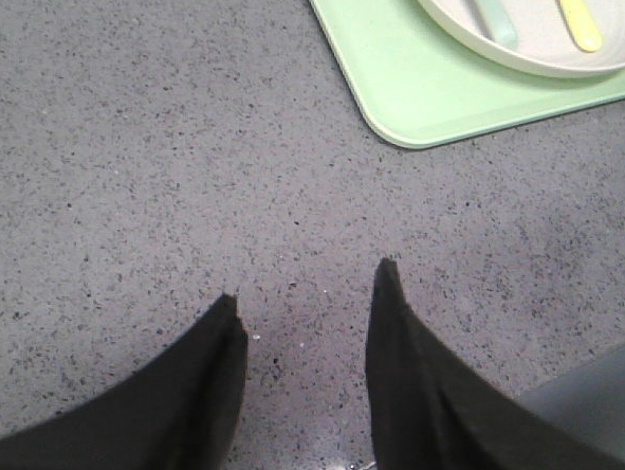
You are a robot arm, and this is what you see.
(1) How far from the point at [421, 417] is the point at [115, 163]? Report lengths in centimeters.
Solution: 26.3 centimeters.
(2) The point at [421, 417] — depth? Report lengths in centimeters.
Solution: 8.5 centimeters.
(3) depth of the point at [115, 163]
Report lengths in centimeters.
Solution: 30.1 centimeters.
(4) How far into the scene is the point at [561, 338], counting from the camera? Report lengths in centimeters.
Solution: 30.1 centimeters.
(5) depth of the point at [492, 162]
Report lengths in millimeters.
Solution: 345 millimeters.
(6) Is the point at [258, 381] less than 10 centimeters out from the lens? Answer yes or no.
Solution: No.
